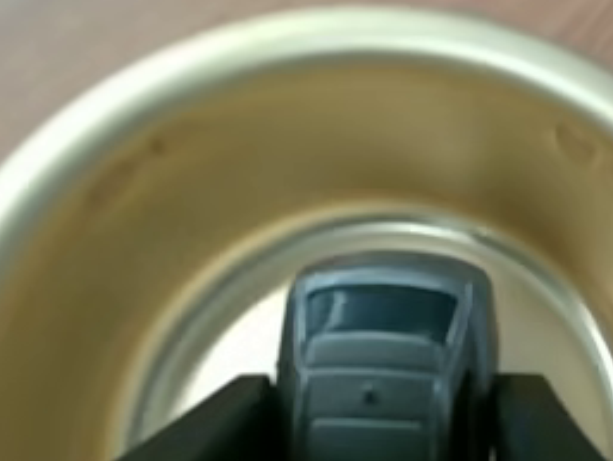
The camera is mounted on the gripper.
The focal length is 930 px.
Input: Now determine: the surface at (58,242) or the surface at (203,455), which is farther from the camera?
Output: the surface at (58,242)
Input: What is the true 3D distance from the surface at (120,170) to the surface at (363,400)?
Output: 10.1 centimetres
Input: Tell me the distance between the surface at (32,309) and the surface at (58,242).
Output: 1.4 centimetres
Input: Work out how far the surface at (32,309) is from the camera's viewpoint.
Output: 19.3 centimetres
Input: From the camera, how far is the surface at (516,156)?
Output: 20.1 centimetres
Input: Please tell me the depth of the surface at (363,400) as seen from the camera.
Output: 10.4 centimetres
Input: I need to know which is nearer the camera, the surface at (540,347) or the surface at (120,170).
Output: the surface at (120,170)
